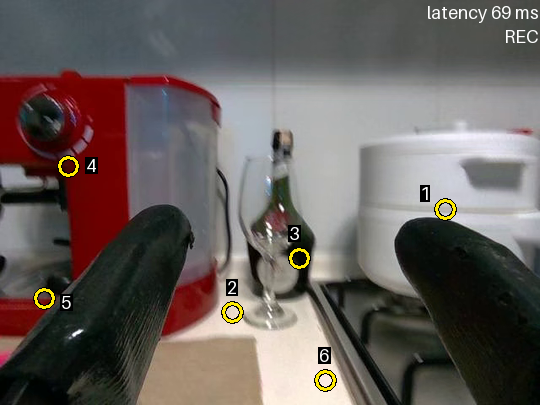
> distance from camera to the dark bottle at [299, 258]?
About 455 mm
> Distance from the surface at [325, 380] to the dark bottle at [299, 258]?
About 190 mm
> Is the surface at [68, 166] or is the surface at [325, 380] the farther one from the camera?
The surface at [68, 166]
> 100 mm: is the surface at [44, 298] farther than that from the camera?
Yes
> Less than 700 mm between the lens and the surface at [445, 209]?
Yes
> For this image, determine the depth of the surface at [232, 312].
About 428 mm
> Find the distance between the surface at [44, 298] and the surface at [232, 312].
About 209 mm
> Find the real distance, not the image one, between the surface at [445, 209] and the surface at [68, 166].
About 386 mm
